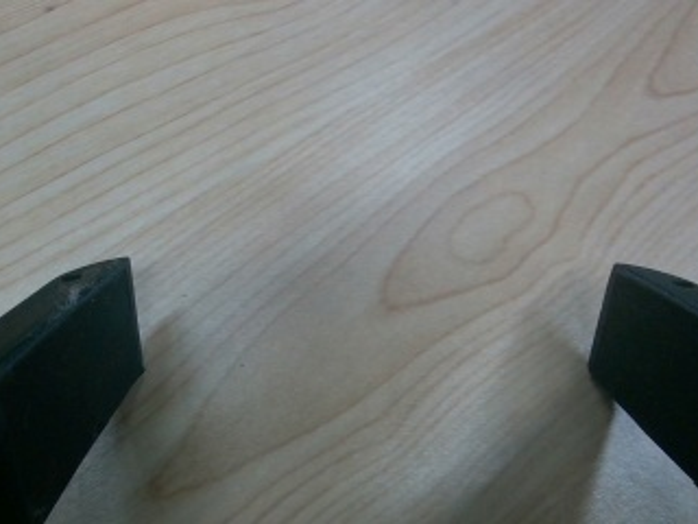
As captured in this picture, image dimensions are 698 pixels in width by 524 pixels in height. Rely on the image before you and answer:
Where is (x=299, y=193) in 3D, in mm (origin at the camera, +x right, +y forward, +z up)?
(-12, 114, 17)

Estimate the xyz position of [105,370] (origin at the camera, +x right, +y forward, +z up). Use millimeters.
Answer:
(-39, 73, -17)

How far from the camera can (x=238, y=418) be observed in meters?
0.091

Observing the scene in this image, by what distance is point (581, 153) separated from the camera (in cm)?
12.4

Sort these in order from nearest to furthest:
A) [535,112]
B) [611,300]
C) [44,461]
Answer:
[44,461] → [611,300] → [535,112]

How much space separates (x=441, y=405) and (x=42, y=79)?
5.27 inches

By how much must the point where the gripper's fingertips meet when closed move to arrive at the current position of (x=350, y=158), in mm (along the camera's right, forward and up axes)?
(-3, 5, 34)

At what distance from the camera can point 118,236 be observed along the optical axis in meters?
0.106

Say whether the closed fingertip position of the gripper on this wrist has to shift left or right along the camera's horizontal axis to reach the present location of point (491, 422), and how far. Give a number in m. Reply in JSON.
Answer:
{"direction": "right", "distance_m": 0.025}

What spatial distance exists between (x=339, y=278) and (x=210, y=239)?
0.031 meters

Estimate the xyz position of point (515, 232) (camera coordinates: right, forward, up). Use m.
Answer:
(0.039, 0.113, 0.007)

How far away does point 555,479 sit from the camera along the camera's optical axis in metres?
0.090

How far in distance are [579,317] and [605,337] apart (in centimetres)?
1.9

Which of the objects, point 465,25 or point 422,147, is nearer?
point 422,147

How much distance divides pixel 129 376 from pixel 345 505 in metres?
0.047

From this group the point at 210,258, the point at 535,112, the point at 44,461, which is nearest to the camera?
the point at 44,461

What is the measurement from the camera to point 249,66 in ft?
0.431

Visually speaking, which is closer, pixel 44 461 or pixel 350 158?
pixel 44 461

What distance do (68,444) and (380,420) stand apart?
0.177 ft

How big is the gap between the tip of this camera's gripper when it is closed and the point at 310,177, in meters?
0.031

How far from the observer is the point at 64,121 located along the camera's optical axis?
0.120 m

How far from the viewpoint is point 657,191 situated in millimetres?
120

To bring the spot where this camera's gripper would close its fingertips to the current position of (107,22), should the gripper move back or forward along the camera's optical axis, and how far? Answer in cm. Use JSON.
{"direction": "forward", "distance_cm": 2.3}

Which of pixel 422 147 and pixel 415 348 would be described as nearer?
pixel 415 348

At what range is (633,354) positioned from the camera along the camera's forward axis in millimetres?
80

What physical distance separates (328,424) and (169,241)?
0.054 m

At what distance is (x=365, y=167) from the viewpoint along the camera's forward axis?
11.8 cm
